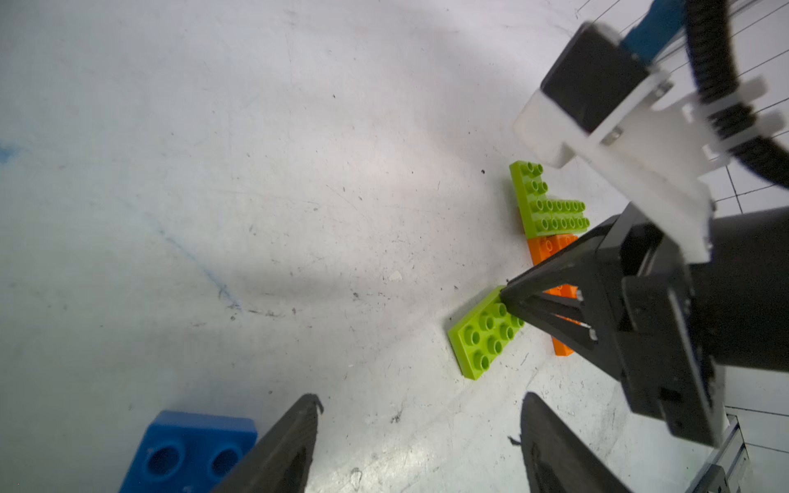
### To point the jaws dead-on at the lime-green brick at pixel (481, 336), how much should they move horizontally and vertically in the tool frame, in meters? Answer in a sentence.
Go 0.047 m right and 0.038 m down.

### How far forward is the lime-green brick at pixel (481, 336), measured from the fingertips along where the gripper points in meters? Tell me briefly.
Around 0.071 m to go.

